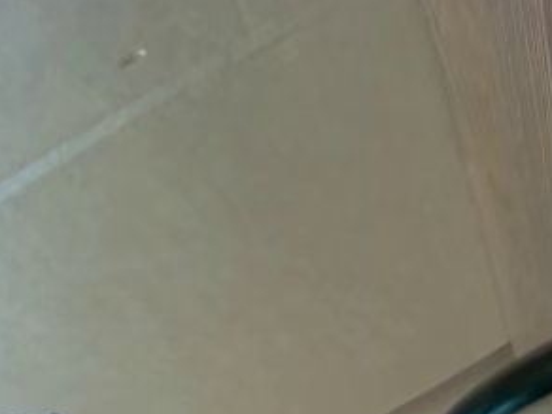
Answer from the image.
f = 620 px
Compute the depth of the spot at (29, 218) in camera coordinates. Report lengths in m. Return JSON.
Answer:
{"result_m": 0.52}
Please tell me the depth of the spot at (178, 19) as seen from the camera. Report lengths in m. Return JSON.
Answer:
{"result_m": 0.46}
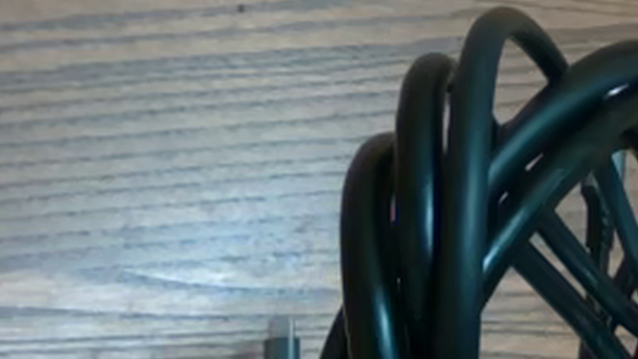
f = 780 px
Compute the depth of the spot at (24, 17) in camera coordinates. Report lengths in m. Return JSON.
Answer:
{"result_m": 0.31}
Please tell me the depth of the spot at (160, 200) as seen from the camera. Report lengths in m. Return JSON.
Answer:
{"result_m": 0.30}
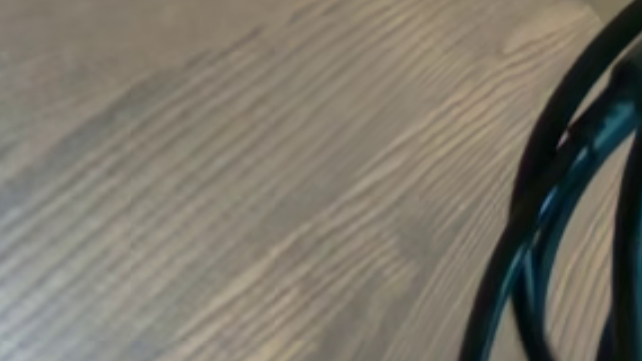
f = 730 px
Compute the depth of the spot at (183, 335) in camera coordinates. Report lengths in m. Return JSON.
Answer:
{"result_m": 0.37}
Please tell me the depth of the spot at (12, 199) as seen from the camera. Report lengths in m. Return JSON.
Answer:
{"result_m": 0.36}
